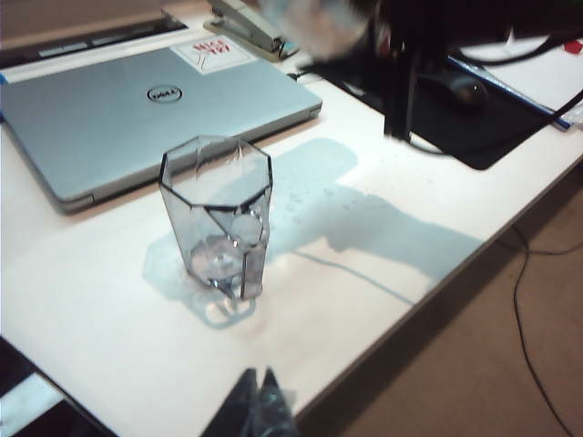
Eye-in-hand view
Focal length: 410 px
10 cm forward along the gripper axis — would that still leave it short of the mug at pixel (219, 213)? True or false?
true
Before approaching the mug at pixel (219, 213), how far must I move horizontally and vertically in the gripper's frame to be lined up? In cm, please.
4 to the left, 4 down
